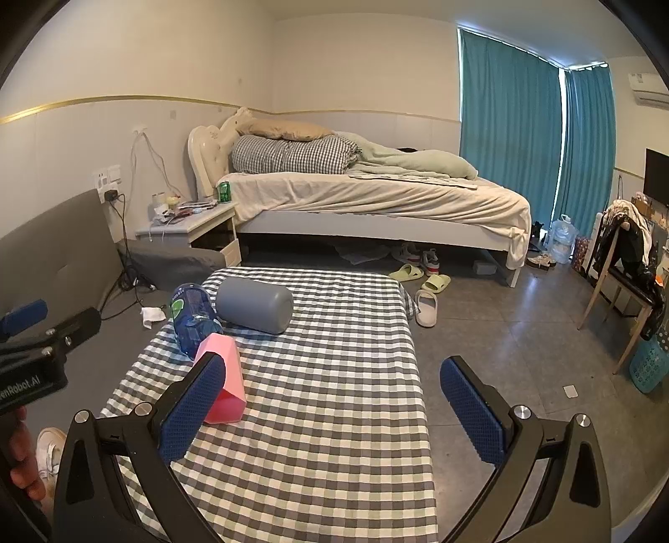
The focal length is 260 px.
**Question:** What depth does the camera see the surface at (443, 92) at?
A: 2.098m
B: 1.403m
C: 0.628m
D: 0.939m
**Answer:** A: 2.098m

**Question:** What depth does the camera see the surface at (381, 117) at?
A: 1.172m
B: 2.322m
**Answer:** B: 2.322m

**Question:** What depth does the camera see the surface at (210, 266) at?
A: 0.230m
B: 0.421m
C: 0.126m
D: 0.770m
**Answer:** D: 0.770m

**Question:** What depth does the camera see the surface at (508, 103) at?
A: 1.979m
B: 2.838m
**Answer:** A: 1.979m

